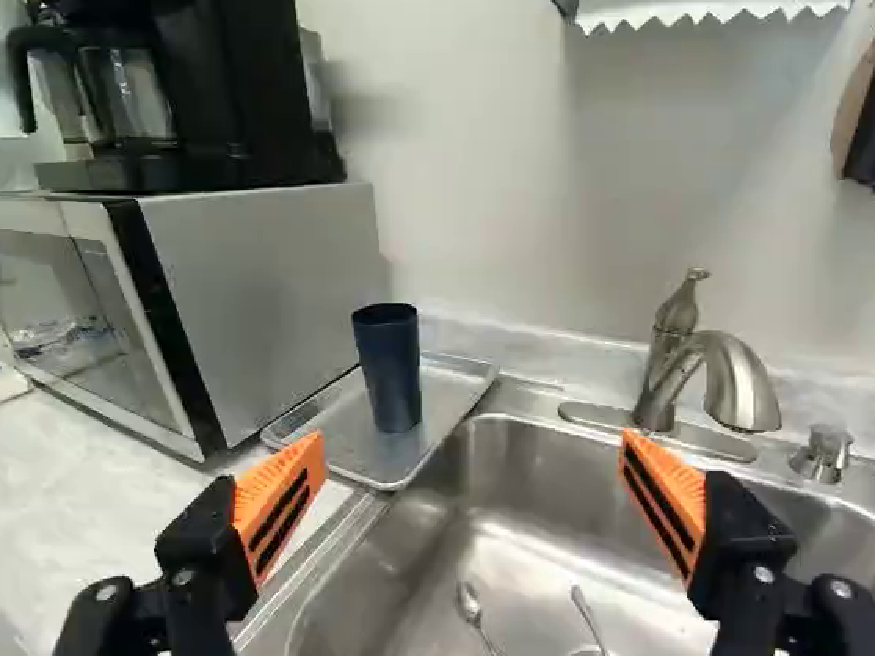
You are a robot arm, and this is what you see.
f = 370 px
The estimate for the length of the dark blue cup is 18 centimetres.
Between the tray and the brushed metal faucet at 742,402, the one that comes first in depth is the brushed metal faucet.
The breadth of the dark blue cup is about 7 centimetres.
